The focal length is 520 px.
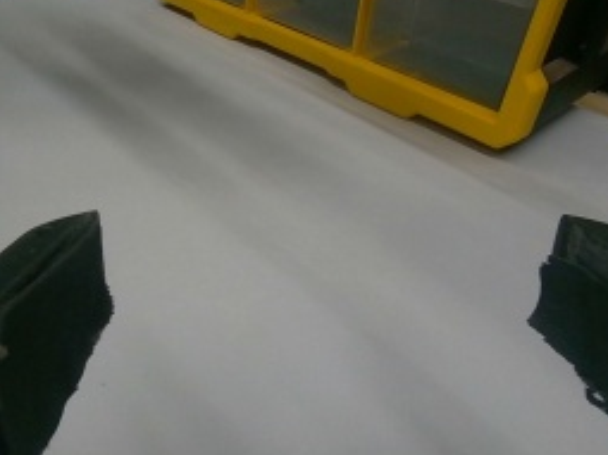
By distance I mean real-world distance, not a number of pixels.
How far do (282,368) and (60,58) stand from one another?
33.0 centimetres

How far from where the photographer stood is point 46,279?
7.4cm

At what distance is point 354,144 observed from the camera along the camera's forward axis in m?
0.332

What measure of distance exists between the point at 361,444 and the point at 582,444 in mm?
78

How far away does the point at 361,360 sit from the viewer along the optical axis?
0.204m

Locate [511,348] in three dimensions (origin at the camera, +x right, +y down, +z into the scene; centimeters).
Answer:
(8.3, 4.9, 21.6)

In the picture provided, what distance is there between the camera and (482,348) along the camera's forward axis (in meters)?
0.215

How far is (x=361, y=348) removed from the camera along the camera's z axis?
20.9 centimetres

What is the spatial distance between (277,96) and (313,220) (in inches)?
5.64

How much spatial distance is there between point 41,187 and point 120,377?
133 millimetres

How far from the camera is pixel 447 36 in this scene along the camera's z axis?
330 mm

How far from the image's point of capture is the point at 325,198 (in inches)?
11.15

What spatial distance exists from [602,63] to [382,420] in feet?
1.057

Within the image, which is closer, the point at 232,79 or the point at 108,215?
the point at 108,215

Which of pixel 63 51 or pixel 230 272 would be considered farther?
pixel 63 51

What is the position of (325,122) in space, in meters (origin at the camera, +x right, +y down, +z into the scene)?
(0.014, -0.071, 0.351)

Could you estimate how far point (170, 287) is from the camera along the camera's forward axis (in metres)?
0.223

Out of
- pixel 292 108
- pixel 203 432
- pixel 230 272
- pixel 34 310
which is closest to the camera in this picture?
pixel 34 310

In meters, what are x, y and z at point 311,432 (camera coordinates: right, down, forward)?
(0.002, 0.070, 0.179)

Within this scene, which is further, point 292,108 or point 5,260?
point 292,108

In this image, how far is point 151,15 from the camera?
488mm

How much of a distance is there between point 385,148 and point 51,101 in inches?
8.92

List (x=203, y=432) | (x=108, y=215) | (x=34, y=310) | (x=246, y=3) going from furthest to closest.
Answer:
(x=246, y=3) > (x=108, y=215) > (x=203, y=432) > (x=34, y=310)
